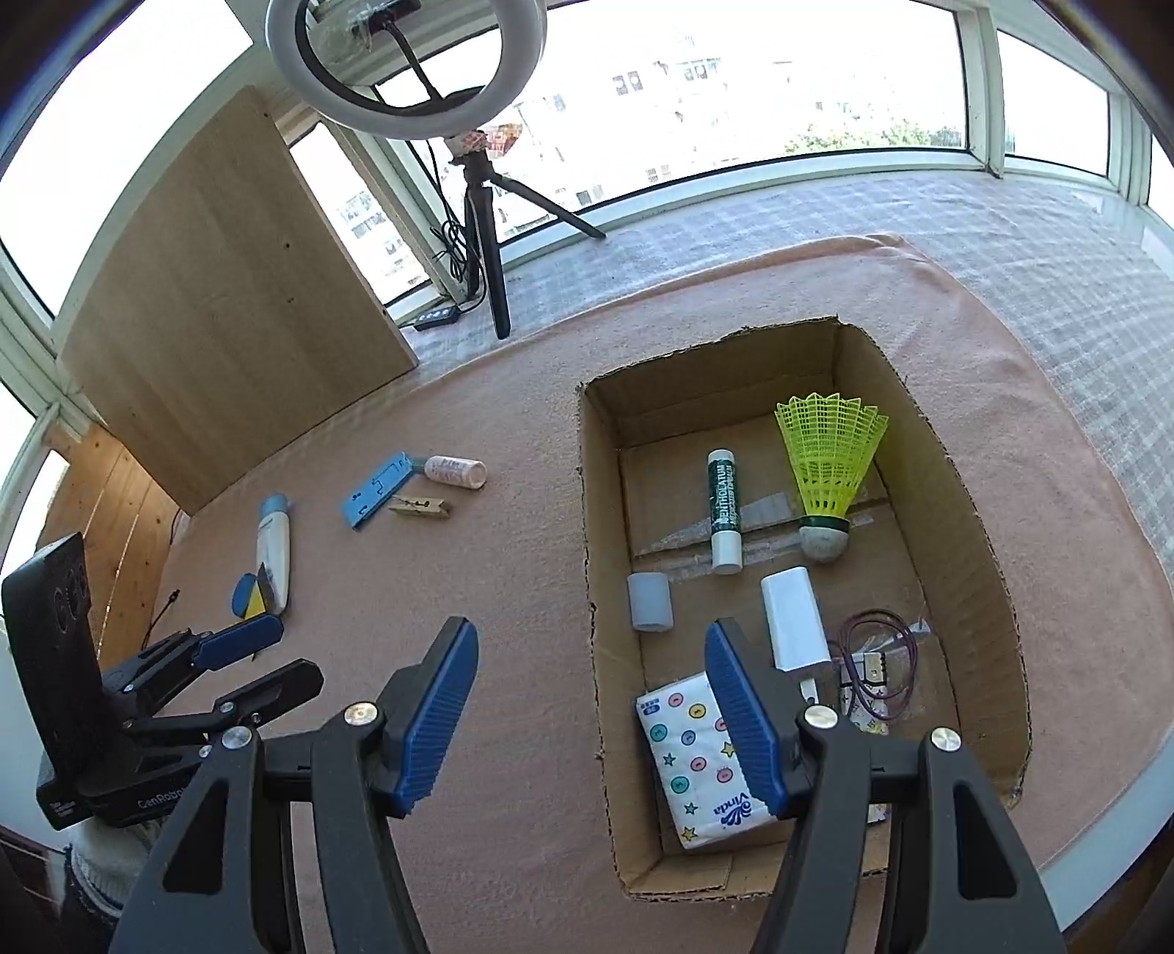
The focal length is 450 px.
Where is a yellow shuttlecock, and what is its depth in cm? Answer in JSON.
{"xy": [833, 435], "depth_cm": 19.5}
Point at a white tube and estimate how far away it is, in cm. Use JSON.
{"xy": [650, 604], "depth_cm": 22.7}
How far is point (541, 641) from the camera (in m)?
0.256
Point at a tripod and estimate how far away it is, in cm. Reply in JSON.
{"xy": [478, 170], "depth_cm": 34.5}
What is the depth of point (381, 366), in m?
0.461
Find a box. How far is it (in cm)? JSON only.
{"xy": [919, 558], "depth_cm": 19.1}
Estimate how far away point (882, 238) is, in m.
0.325
